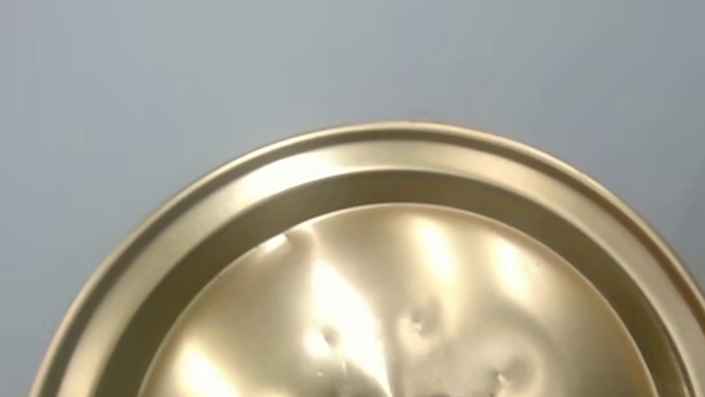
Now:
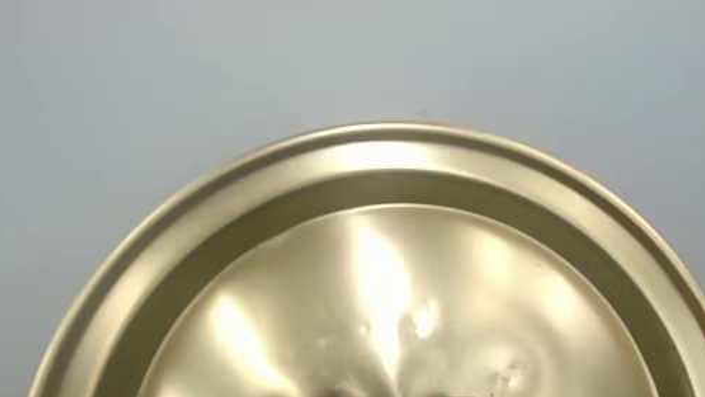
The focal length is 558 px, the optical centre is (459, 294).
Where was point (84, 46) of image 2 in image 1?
out of view
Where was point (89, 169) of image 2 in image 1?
out of view
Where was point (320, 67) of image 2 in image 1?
out of view
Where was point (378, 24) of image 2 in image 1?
out of view
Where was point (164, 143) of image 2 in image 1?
out of view
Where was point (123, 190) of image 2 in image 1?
out of view
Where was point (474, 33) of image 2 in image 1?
out of view
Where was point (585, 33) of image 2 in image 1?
out of view
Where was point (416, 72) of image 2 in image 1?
out of view
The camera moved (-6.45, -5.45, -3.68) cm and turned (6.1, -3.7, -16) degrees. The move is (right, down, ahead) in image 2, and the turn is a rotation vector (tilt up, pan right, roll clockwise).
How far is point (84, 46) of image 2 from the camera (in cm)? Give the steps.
Match in image 1: out of view, so can't triangulate
Estimated depth ≈ 32.8 cm
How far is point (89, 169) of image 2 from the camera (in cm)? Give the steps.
Match in image 1: out of view, so can't triangulate
Estimated depth ≈ 34.6 cm
